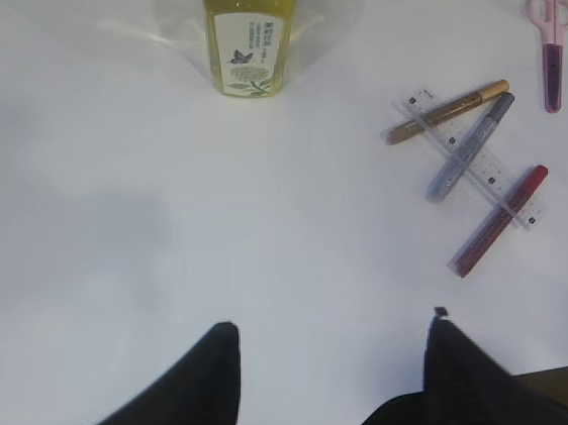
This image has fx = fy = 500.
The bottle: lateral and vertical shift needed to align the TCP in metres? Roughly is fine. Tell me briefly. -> Centering the claw on the bottle means moving it 0.05 m left and 0.07 m up.
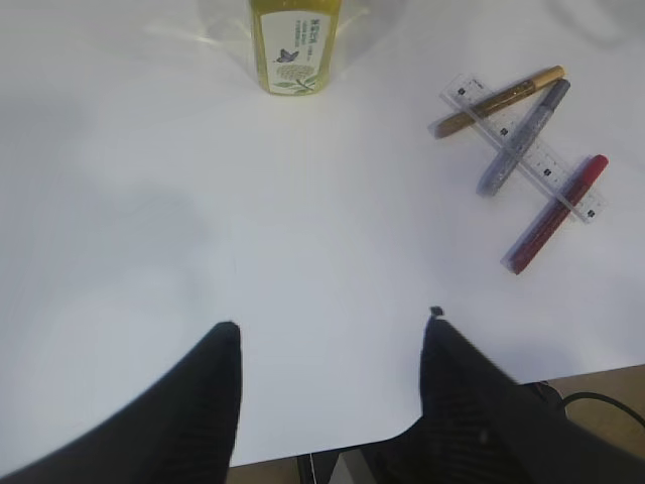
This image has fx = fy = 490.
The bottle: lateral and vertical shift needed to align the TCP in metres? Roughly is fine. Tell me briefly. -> Centering the claw on the bottle means moving it 0.02 m left and 0.07 m up.
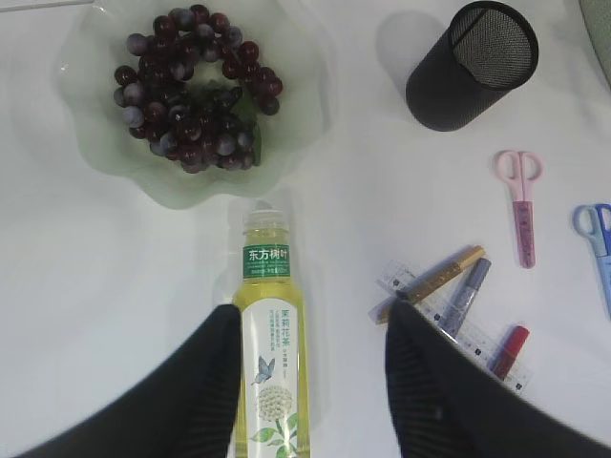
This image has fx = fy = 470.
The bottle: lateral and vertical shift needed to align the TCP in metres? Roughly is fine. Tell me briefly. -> Centering the claw on the bottle means moving it 0.03 m left and 0.20 m down.
